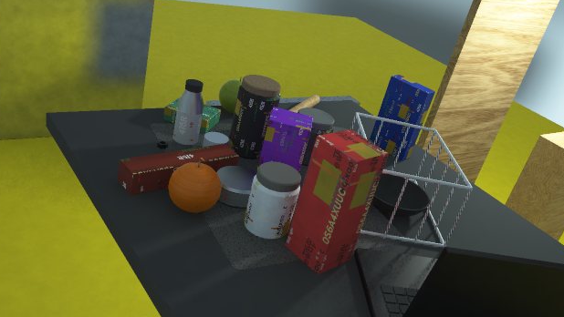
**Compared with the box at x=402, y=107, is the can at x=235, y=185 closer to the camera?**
yep

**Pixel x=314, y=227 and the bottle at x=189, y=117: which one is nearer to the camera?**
pixel x=314, y=227

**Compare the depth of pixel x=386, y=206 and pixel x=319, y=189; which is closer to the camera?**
pixel x=319, y=189

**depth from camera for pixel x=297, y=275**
approx. 75.8 centimeters

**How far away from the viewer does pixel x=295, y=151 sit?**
approx. 91.6 centimeters

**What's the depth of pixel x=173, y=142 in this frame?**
approx. 99.7 centimeters

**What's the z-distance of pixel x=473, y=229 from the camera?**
approx. 98.7 centimeters

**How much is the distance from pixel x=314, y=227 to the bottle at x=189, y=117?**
approx. 34.1 centimeters

